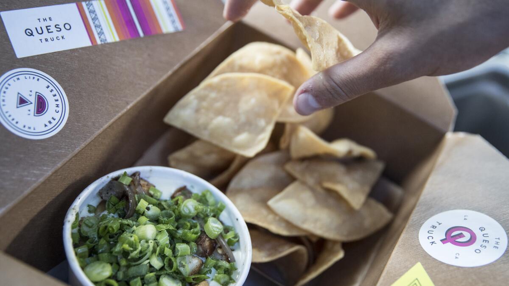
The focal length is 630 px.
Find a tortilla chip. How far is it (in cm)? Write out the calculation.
Pixel: (232, 110)
Edge pixels: (165, 120), (292, 93)
Size in the image = sqrt((292 - 165)^2 + (120 - 93)^2) = 130 px
Actual size: about 7.0 cm
Distance = focal length * actual size / size in the image = 630 * 7.0 / 130 = 33.9 cm
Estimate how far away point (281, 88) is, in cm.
33.9
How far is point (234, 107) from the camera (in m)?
0.339
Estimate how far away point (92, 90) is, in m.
0.283
